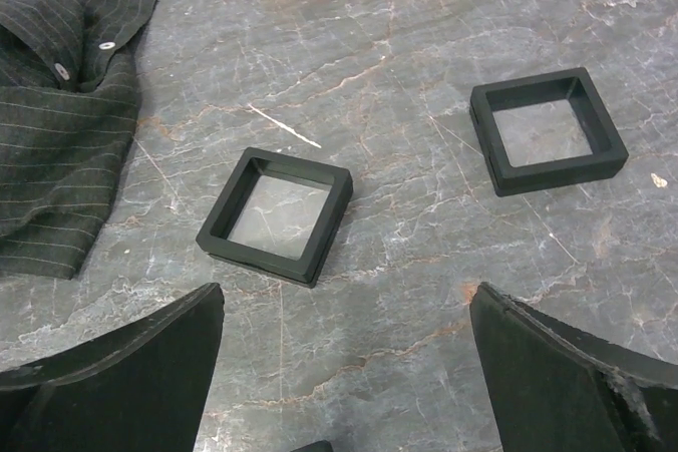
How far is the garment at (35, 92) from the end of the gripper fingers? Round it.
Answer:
23 cm
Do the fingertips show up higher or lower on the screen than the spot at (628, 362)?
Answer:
higher
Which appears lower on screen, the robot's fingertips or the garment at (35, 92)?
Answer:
the robot's fingertips
